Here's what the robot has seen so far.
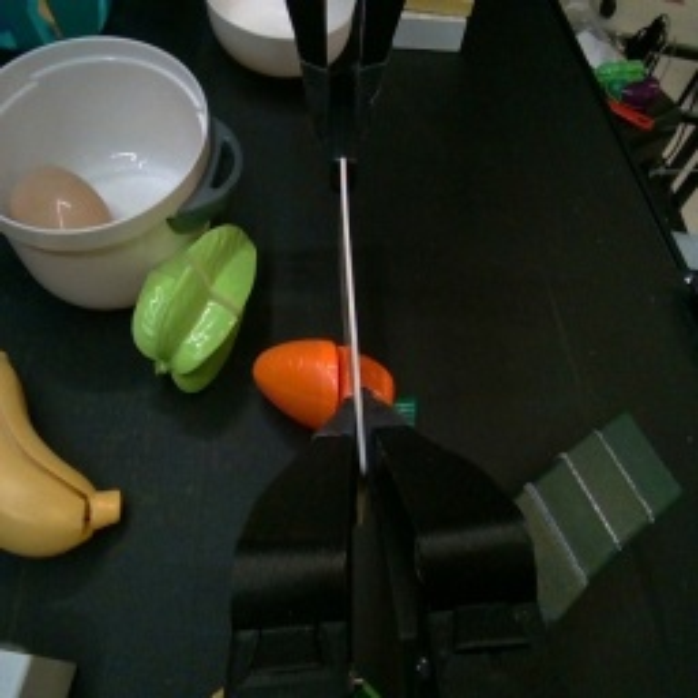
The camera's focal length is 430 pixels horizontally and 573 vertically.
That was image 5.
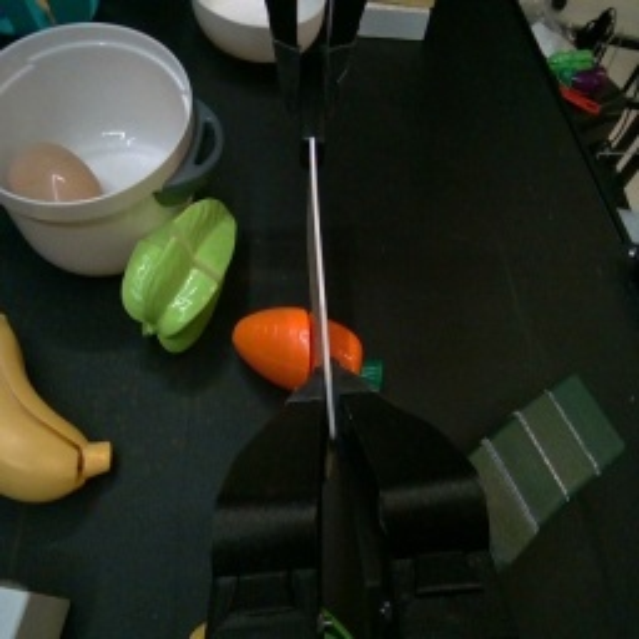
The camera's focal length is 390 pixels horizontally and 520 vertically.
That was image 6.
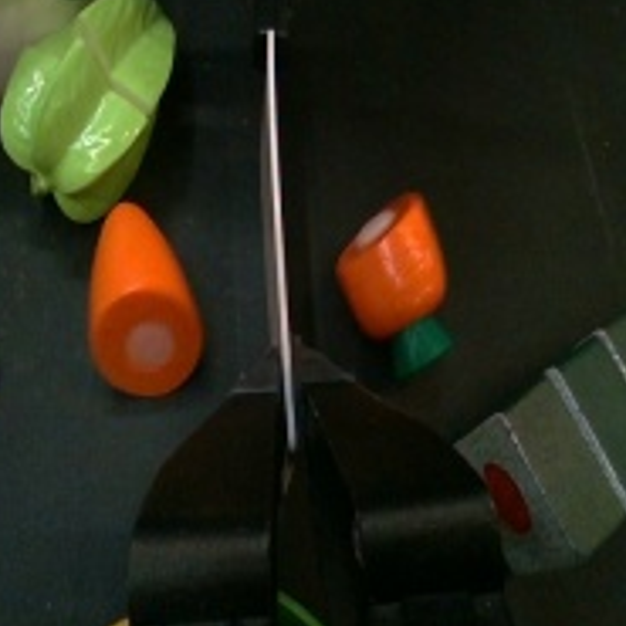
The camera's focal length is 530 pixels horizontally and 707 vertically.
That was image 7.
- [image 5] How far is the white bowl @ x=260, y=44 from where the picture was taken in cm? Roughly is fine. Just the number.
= 32
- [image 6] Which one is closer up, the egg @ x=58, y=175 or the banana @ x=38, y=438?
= banana
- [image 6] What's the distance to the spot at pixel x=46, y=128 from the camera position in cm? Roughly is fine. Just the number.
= 25
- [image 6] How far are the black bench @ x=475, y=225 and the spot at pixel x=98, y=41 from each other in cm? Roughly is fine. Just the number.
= 28
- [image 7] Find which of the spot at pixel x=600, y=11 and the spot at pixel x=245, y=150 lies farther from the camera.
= spot at pixel x=600, y=11
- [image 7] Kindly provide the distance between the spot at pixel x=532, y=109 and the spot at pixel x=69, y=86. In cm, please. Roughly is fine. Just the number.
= 21
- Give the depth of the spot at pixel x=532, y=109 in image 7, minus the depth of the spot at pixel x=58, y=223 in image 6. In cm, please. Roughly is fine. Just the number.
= 7
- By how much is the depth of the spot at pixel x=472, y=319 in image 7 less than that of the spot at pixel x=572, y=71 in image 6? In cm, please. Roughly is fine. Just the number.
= 59
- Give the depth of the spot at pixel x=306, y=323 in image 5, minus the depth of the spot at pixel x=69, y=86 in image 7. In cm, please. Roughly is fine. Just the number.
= 9
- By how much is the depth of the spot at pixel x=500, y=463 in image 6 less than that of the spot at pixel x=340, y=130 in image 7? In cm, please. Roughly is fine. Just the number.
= 5
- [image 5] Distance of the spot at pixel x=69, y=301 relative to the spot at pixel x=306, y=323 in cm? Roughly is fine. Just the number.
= 13
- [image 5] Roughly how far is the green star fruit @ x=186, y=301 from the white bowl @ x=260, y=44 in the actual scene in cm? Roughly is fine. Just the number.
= 20
